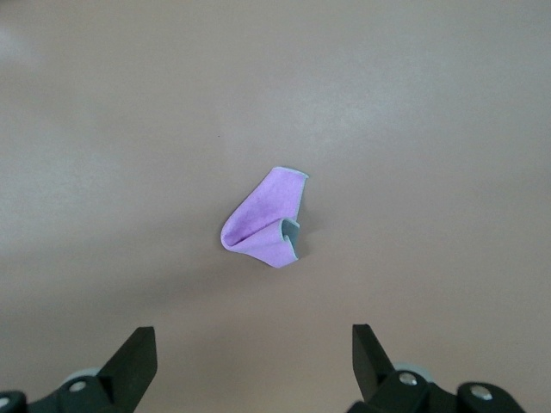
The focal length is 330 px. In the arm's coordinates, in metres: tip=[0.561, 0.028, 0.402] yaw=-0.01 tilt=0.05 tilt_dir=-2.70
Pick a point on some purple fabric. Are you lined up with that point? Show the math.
Purple fabric: at (261, 230)
Going straight down, the gripper lands at: (279, 211)
Error right in the picture ≈ -0.028 m
Error up in the picture ≈ -0.024 m
Picture right, in the arm's axes = (cos(yaw), sin(yaw)) = (cos(-0.01), sin(-0.01)) = (1.000, -0.010)
Picture up, in the arm's axes = (-sin(yaw), cos(yaw)) = (0.010, 1.000)
Move = error right × picture right + error up × picture up = -0.028 × (1.000, -0.010) + (-0.024) × (0.010, 1.000) = (-0.028, -0.024) m
Target = tip + move = (0.561, 0.028) + (-0.028, -0.024) = (0.533, 0.004) m
Length of the move = √((-0.028)² + (-0.024)²) = 0.037 m
Lined up (within 0.02 m)? 0.037 ≥ 0.02, so no
